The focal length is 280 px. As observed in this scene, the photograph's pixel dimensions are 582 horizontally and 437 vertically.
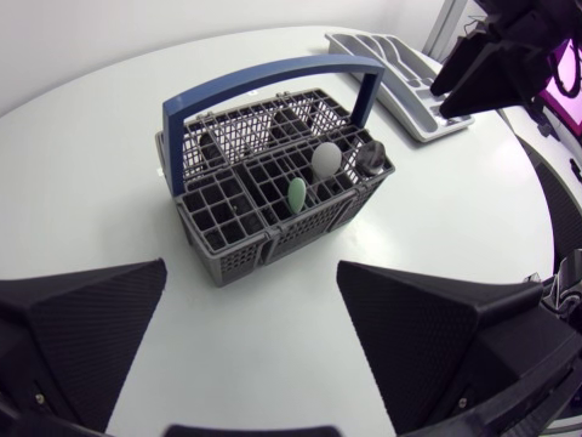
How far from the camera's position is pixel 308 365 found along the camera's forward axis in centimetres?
28.5

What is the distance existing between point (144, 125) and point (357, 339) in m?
0.453

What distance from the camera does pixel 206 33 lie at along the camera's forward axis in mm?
562

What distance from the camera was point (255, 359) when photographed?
27.7 centimetres

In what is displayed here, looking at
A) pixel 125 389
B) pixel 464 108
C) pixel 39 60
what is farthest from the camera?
pixel 39 60

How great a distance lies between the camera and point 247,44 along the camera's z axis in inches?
22.42

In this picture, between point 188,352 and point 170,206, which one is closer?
point 188,352

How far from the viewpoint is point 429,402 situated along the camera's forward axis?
0.056 m

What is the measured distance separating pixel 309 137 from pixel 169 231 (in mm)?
207

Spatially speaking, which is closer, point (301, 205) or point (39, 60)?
point (301, 205)

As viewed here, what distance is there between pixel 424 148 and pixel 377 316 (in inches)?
20.12

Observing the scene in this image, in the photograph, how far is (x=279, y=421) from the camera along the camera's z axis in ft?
0.813

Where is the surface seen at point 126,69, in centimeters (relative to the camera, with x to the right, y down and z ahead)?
(-35.1, -32.4, 45.7)

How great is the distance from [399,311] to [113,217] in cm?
36.0

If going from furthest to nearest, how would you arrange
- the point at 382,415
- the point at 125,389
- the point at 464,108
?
the point at 382,415 > the point at 125,389 > the point at 464,108

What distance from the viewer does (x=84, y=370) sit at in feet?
0.166

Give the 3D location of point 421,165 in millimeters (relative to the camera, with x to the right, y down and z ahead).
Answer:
(251, -94, 476)

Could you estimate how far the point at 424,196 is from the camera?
441 mm

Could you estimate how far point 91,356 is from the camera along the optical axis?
0.179ft

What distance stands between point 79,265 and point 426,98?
2.529 feet

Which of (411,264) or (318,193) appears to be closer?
(318,193)

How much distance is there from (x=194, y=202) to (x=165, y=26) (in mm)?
540

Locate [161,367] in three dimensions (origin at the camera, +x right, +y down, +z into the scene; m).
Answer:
(-0.136, 0.169, 0.249)
